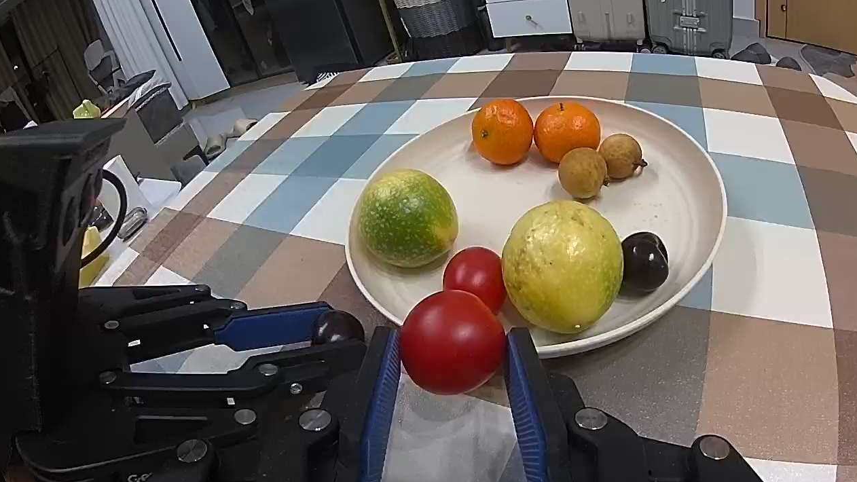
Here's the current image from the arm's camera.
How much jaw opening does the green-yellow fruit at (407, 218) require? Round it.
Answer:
2in
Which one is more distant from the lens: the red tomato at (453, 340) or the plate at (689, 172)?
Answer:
The plate
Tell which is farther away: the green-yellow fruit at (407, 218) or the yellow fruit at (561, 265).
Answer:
The green-yellow fruit
